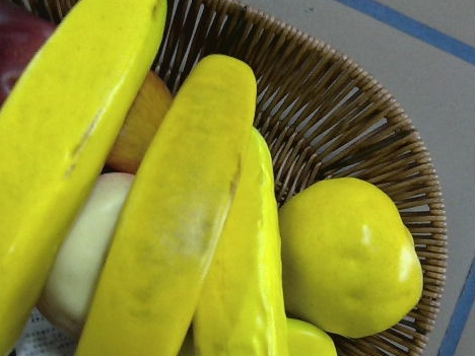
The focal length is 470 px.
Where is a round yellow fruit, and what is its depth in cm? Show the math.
Pixel: (351, 265)
Opposite edges: (346, 177), (356, 337)
Span in the image = √((356 − 346)² + (337 − 177)²) = 160 px
Real span ≈ 7.5 cm
Depth = focal length × real span ÷ span in the image = 470 × 7.5 ÷ 160 = 22.0 cm
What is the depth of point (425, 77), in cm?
28.8
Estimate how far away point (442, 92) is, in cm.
28.8
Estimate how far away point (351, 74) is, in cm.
23.9
